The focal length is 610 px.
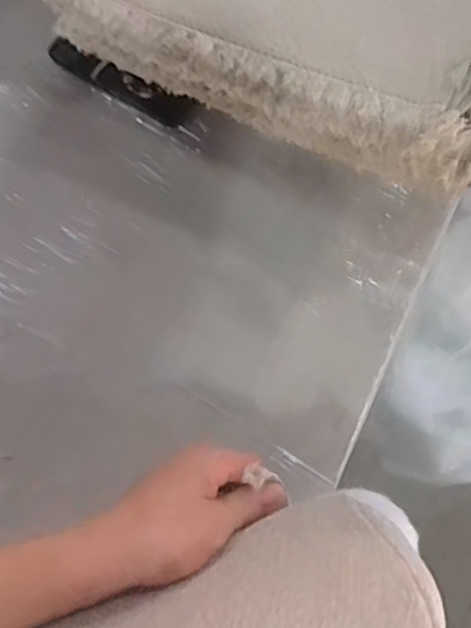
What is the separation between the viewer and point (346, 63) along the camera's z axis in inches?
18.16

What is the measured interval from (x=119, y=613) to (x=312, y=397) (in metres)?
0.240

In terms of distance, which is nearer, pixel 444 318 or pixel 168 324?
pixel 168 324

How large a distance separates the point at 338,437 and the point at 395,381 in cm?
20.3

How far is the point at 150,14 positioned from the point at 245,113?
109 mm

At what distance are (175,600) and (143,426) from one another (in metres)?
0.200

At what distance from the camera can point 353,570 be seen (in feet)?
1.200

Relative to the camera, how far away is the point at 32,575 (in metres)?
0.385

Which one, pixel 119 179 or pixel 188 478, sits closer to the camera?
pixel 188 478

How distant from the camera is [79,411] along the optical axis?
589mm

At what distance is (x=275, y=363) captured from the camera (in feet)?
1.877

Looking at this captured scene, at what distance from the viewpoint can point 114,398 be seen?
58.9 cm

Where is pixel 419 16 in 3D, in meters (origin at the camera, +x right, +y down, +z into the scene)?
(0.147, -0.239, 0.455)

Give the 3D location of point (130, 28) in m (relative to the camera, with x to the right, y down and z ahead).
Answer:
(-0.087, -0.239, 0.496)

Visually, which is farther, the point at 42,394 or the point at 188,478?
the point at 42,394

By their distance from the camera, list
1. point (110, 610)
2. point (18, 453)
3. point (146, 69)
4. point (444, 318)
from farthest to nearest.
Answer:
point (444, 318) > point (18, 453) > point (146, 69) > point (110, 610)

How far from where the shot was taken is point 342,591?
1.170ft

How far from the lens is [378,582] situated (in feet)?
1.161

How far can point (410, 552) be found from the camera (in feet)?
1.259

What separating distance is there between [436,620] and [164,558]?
0.169 meters

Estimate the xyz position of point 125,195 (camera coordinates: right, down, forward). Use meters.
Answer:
(-0.111, -0.123, 0.626)

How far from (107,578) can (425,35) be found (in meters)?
0.445

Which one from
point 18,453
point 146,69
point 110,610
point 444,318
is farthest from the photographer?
point 444,318
